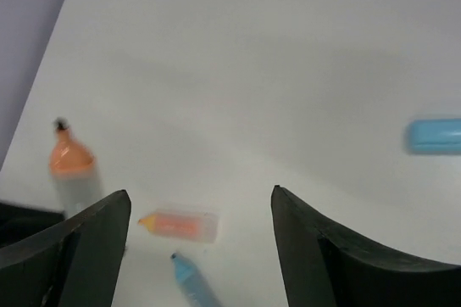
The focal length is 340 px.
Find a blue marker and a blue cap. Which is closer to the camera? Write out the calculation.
Blue marker: at (203, 301), depth ~ 31.4 cm
Blue cap: at (443, 136), depth ~ 22.9 cm
Comparison: 22.9 < 31.4
Closer to the camera: blue cap
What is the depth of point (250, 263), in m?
0.30
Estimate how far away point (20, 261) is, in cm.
7.2
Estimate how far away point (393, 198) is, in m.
0.25
